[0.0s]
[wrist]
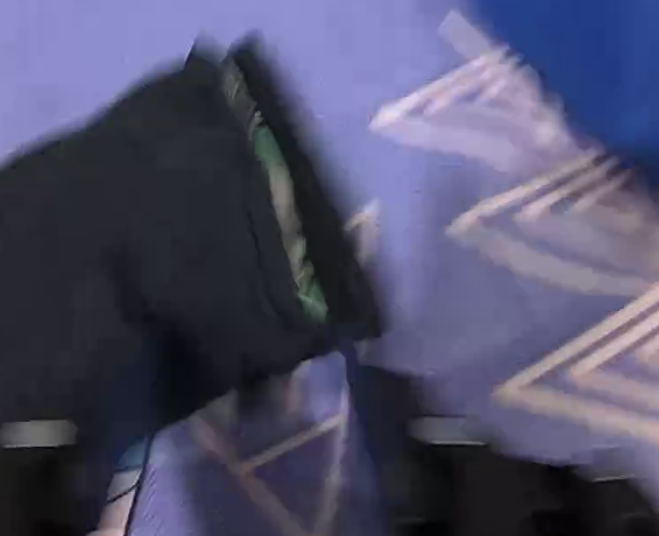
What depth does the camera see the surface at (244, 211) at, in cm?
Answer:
16.0cm
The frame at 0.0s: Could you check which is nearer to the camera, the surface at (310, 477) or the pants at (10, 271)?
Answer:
the surface at (310, 477)
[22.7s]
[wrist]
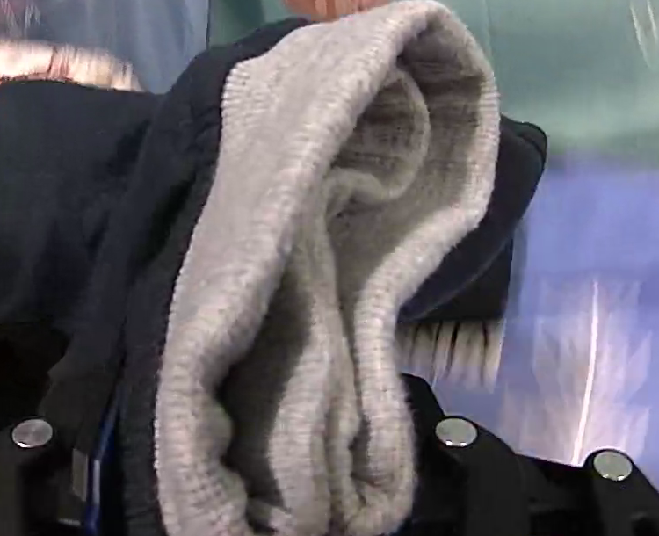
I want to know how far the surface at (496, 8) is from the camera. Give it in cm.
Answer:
46.3cm
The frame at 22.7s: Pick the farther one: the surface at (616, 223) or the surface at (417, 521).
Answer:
the surface at (616, 223)
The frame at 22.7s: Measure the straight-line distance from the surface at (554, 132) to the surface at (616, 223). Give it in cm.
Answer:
13.2cm
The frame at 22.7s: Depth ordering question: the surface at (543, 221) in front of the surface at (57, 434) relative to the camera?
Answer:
no
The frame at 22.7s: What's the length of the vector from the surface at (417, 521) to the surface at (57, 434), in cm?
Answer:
6.1cm
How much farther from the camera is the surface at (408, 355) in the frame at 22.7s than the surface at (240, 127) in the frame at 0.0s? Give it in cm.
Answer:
21.4cm
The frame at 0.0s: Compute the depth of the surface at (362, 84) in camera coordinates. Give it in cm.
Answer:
18.3cm
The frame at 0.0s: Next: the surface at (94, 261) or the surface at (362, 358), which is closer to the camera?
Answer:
the surface at (362, 358)
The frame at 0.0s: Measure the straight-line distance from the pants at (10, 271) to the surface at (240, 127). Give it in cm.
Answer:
9.7cm
